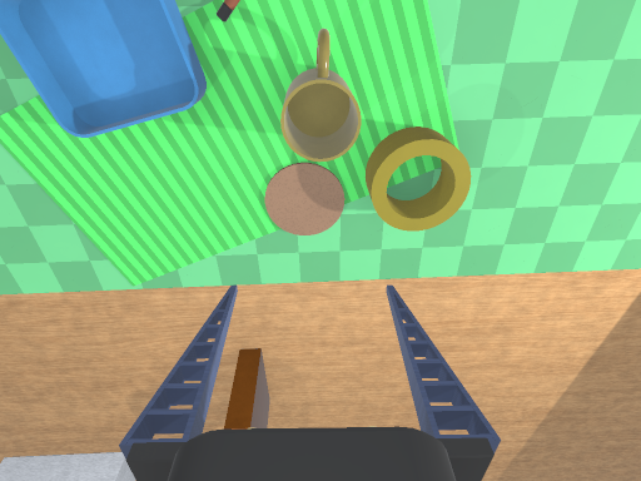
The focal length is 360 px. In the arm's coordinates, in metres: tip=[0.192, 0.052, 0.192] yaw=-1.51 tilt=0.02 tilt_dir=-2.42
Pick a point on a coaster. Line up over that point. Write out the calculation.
Coaster: pixel (304, 198)
Where the gripper would land: (309, 140)
Error right in the picture: about -0.006 m
Error up in the picture: about -0.072 m
Picture right, in the arm's axes = (cos(yaw), sin(yaw)) = (cos(-1.51), sin(-1.51)) = (0.061, -0.998)
Picture up, in the arm's axes = (-sin(yaw), cos(yaw)) = (0.998, 0.061)
Move = error right * picture right + error up * picture up = -0.006 * (0.061, -0.998) + (-0.072) * (0.998, 0.061) = (-0.072, 0.002) m
Target = tip + move = (0.192, 0.052) + (-0.072, 0.002) = (0.120, 0.054) m
Length of the move = sqrt((-0.072)^2 + 0.002^2) = 0.072 m
Lined up before the move (within 0.02 m)? 0.072 >= 0.02, so no
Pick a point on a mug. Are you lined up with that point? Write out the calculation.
Mug: pixel (321, 110)
Where the gripper would land: (309, 140)
Error right in the picture: about 0.013 m
Error up in the picture: about 0.034 m
Picture right, in the arm's axes = (cos(yaw), sin(yaw)) = (cos(-1.51), sin(-1.51)) = (0.061, -0.998)
Picture up, in the arm's axes = (-sin(yaw), cos(yaw)) = (0.998, 0.061)
Move = error right * picture right + error up * picture up = 0.013 * (0.061, -0.998) + 0.034 * (0.998, 0.061) = (0.035, -0.011) m
Target = tip + move = (0.192, 0.052) + (0.035, -0.011) = (0.227, 0.041) m
Length of the move = sqrt(0.035^2 + (-0.011)^2) = 0.037 m
Lined up (within 0.02 m)? 0.037 >= 0.02, so no
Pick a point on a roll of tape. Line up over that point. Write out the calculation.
Roll of tape: pixel (436, 197)
Where the gripper would land: (309, 140)
Error right in the picture: about 0.153 m
Error up in the picture: about -0.061 m
Picture right, in the arm's axes = (cos(yaw), sin(yaw)) = (cos(-1.51), sin(-1.51)) = (0.061, -0.998)
Picture up, in the arm's axes = (-sin(yaw), cos(yaw)) = (0.998, 0.061)
Move = error right * picture right + error up * picture up = 0.153 * (0.061, -0.998) + (-0.061) * (0.998, 0.061) = (-0.052, -0.156) m
Target = tip + move = (0.192, 0.052) + (-0.052, -0.156) = (0.140, -0.104) m
Length of the move = sqrt((-0.052)^2 + (-0.156)^2) = 0.164 m
Lined up before the move (within 0.02 m)? 0.164 >= 0.02, so no
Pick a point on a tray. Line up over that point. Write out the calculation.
Tray: pixel (104, 60)
Where the gripper would land: (309, 140)
Error right in the picture: about -0.204 m
Error up in the picture: about 0.081 m
Picture right, in the arm's axes = (cos(yaw), sin(yaw)) = (cos(-1.51), sin(-1.51)) = (0.061, -0.998)
Picture up, in the arm's axes = (-sin(yaw), cos(yaw)) = (0.998, 0.061)
Move = error right * picture right + error up * picture up = -0.204 * (0.061, -0.998) + 0.081 * (0.998, 0.061) = (0.068, 0.209) m
Target = tip + move = (0.192, 0.052) + (0.068, 0.209) = (0.260, 0.261) m
Length of the move = sqrt(0.068^2 + 0.209^2) = 0.220 m
Lined up before the move (within 0.02 m)? 0.220 >= 0.02, so no
